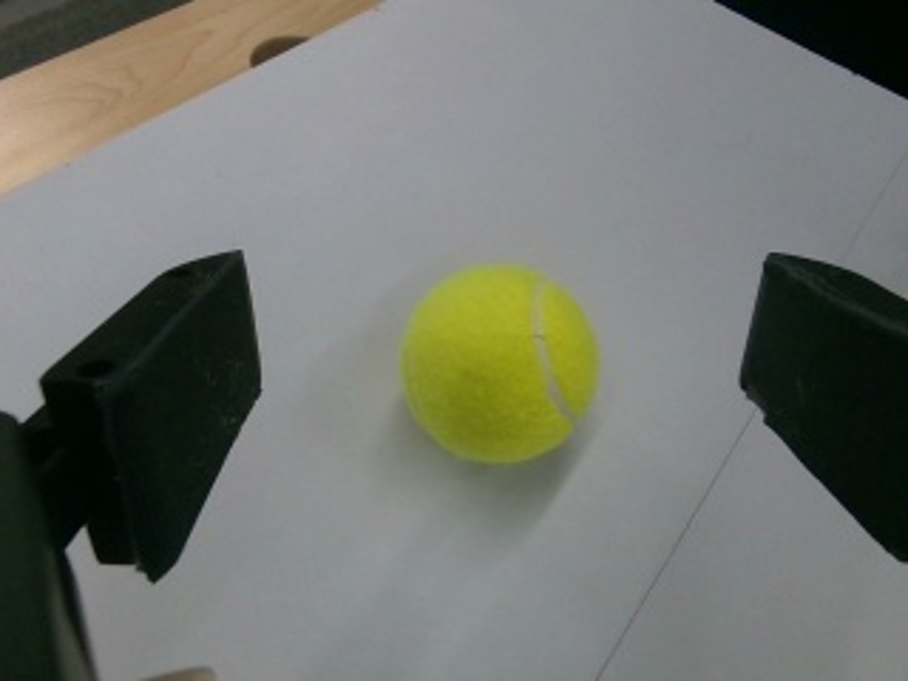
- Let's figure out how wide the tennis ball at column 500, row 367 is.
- 62 millimeters
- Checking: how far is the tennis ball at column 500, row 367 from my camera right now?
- 180 millimeters
